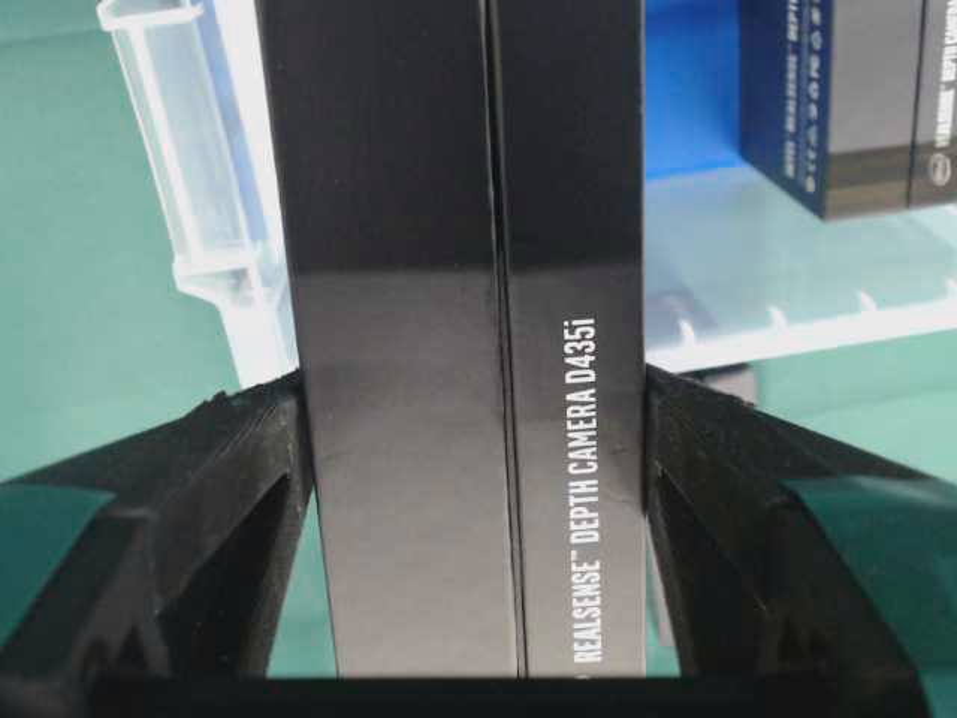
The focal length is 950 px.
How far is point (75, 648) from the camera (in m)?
0.09
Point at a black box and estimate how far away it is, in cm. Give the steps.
Pixel: (456, 135)
Edges: (298, 338), (641, 336)
Span in pixels = sqrt((641 - 298)**2 + (338 - 336)**2) = 343 px
Actual span ~ 5.3 cm
Depth = focal length * actual span / span in pixels = 950 * 5.3 / 343 = 14.7 cm
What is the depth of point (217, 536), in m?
0.12
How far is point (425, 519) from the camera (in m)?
0.15
